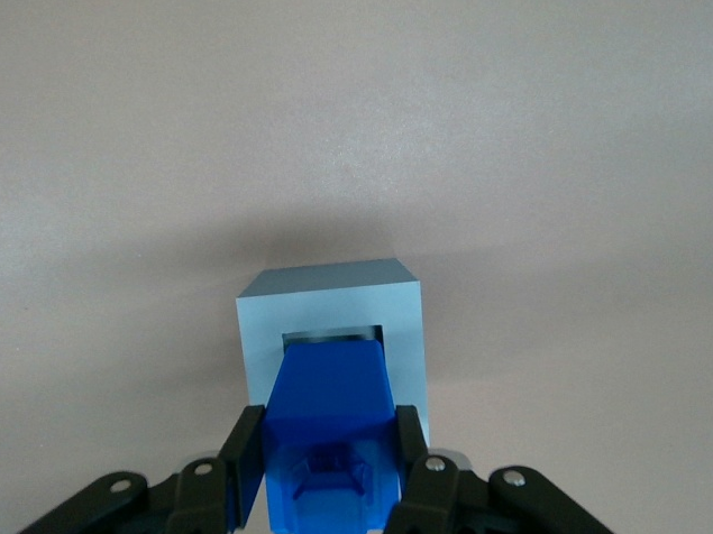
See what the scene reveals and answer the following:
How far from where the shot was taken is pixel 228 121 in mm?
266

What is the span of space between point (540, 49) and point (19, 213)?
1.118 ft

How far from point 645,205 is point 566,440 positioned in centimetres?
17.6

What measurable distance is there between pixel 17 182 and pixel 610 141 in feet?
1.233

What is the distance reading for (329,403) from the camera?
14.5cm

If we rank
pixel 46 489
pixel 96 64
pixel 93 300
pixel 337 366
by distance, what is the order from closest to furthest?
1. pixel 337 366
2. pixel 96 64
3. pixel 93 300
4. pixel 46 489

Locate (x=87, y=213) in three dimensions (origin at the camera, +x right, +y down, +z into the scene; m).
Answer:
(-0.169, -0.033, 0.271)

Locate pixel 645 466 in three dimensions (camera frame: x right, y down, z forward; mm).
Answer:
(217, 150, 320)

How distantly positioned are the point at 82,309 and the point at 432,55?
275 mm

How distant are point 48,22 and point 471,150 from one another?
0.262 m

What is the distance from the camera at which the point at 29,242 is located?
0.892ft

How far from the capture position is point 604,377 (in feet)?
1.006

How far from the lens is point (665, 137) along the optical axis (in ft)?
0.920

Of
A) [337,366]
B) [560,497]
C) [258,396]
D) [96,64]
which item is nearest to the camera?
[560,497]

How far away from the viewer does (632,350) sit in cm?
30.4

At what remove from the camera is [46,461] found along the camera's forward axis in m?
0.297

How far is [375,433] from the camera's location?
0.449 feet

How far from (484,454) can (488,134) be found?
225 millimetres

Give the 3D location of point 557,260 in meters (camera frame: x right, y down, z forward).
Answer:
(0.136, -0.004, 0.290)

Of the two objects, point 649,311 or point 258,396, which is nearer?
point 258,396

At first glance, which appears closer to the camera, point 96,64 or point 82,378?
point 96,64

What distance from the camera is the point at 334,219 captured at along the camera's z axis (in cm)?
27.9

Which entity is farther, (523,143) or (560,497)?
(523,143)
